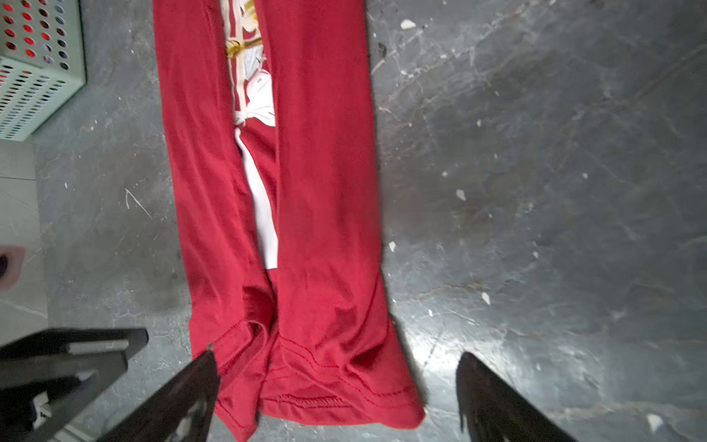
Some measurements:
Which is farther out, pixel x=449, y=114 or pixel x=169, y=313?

My answer is pixel x=169, y=313.

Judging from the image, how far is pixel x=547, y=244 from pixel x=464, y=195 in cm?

Somewhere around 5 cm.

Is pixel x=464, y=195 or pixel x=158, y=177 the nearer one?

Pixel x=464, y=195, it seems.

